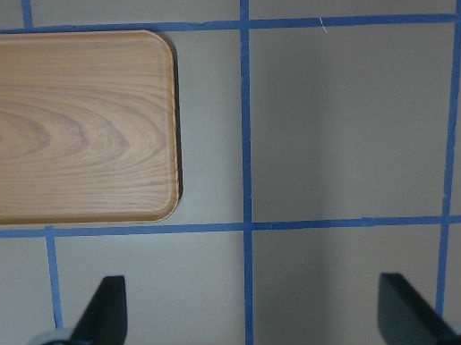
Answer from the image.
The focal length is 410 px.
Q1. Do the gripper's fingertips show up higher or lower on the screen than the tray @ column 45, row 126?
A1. The gripper's fingertips are lower in the photo.

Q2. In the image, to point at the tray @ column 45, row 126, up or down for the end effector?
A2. It's up.

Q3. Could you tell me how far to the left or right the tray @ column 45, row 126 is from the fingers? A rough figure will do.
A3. Just about 21cm to the left.

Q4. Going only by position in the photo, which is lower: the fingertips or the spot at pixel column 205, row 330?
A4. In the photo, the spot at pixel column 205, row 330 appears lower than the fingertips.

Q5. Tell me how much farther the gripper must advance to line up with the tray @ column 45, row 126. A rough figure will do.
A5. Looks like 33cm.

